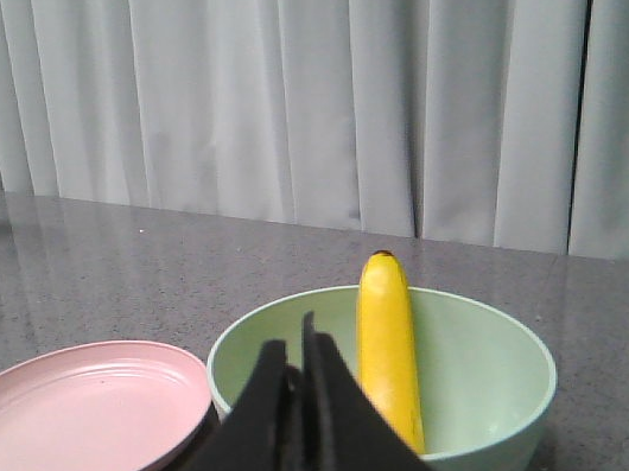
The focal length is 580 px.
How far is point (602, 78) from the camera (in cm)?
68.0
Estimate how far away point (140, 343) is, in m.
0.529
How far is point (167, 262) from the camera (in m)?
0.818
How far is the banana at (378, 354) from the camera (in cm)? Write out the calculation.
Physical size ≈ 4.0 cm
Edge pixels: (356, 356), (415, 351)
Apparent size = √((415 - 356)² + (356 - 351)²) = 59 px
Depth = focal length · physical size / apparent size = 580 · 4.0 / 59 = 39.3 cm
